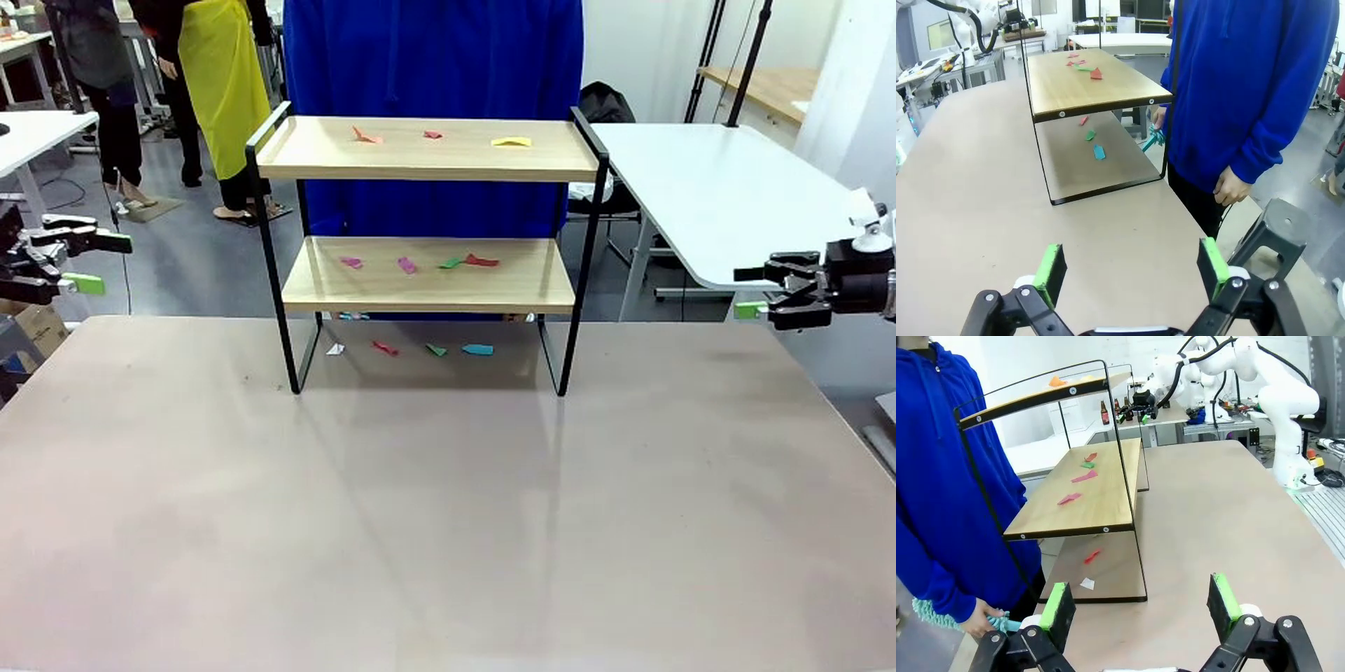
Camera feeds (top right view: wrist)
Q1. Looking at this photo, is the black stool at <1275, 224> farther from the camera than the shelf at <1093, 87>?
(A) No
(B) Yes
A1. (B)

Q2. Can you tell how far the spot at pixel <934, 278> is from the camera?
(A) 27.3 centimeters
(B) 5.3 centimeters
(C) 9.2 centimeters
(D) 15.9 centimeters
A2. (A)

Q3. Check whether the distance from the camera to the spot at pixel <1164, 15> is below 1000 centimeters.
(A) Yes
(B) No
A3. (A)

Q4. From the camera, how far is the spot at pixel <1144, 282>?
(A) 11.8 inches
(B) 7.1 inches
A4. (A)

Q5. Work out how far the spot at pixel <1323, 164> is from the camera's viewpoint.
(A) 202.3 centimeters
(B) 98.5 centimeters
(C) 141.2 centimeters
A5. (A)

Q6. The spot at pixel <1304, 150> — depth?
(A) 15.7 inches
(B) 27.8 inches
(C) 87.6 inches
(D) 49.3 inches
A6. (C)

